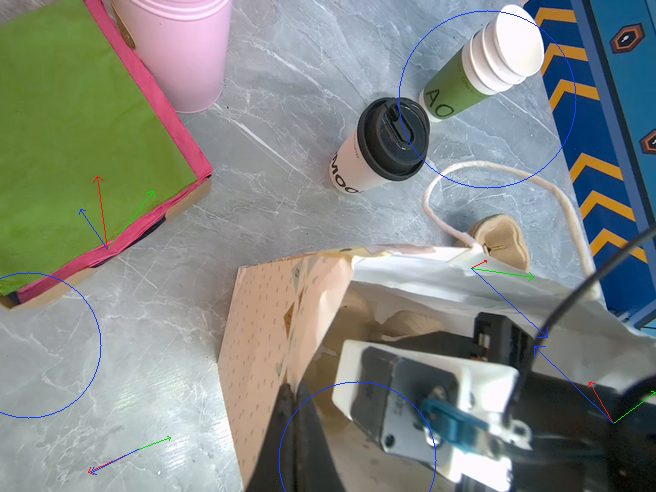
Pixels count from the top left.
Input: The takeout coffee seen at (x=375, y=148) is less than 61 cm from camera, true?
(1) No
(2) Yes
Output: 2
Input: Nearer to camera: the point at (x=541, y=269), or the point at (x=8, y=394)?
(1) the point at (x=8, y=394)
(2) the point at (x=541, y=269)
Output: 1
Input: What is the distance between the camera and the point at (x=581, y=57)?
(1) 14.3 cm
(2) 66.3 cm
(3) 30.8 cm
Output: 2
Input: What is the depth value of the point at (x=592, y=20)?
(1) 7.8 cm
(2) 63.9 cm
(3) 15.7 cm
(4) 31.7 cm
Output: 2
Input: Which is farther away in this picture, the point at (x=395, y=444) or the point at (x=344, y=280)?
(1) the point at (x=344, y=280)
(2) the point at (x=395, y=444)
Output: 2
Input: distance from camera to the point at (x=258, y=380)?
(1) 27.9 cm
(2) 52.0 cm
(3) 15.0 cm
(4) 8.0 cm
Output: 3
